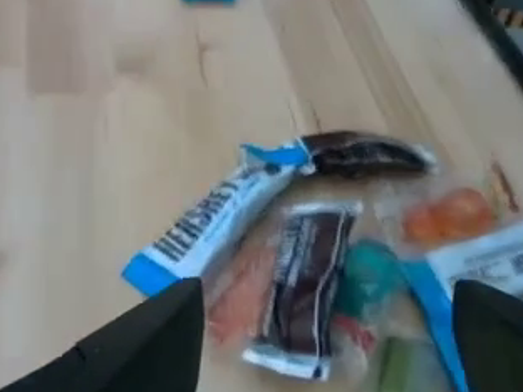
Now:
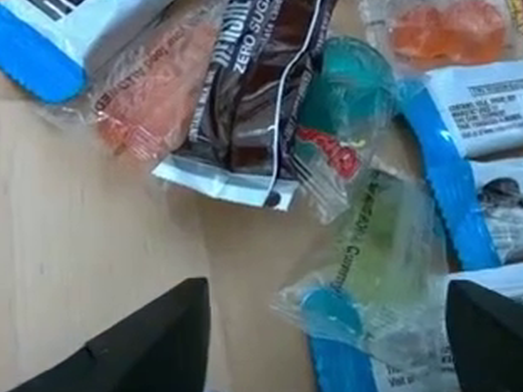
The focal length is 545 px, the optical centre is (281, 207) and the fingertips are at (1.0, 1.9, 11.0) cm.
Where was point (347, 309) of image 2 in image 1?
out of view
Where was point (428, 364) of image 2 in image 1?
out of view
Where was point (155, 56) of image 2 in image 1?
[238, 275]
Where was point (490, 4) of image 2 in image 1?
[475, 191]
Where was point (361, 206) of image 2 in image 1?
[379, 368]
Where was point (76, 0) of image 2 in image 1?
[187, 246]
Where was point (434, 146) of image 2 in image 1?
[437, 310]
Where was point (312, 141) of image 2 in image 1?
[342, 325]
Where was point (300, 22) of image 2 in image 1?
[329, 246]
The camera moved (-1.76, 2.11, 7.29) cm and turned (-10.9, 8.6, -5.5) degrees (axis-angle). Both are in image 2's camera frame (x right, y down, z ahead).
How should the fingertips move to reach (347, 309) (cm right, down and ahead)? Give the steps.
In image 1: out of view, so can't triangulate
Depth: about 12.5 cm
Right of the camera = (x - centre x) * depth / focal length = (347 - 281) * 12.5 / 545 = 1.5 cm
Down from the camera = (y - centre y) * depth / focal length = (309 - 207) * 12.5 / 545 = 2.3 cm
Offset = (right, down, depth) - fingertips = (1.5, 2.3, 12.5) - (1.0, 1.9, 11.0) = (0.5, 0.4, 1.5) cm
Between the fingers? maybe
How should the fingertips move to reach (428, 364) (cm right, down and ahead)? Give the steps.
In image 1: out of view, so can't triangulate
Depth: about 12.6 cm
Right of the camera = (x - centre x) * depth / focal length = (428 - 281) * 12.6 / 545 = 3.4 cm
Down from the camera = (y - centre y) * depth / focal length = (364 - 207) * 12.6 / 545 = 3.6 cm
Offset = (right, down, depth) - fingertips = (3.4, 3.6, 12.6) - (1.0, 1.9, 11.0) = (2.4, 1.7, 1.6) cm
Between the fingers? no
